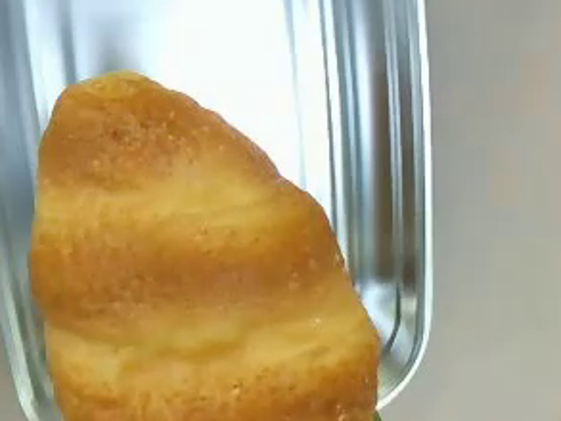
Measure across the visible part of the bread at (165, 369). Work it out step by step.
Physical span ≈ 5.0 cm
Opposite edges: (58, 404), (362, 306)
Apparent span = √((362 - 58)² + (404 - 306)²) = 319 px
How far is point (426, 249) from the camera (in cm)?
19.7
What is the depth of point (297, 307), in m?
0.101
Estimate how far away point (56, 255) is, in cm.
10.0
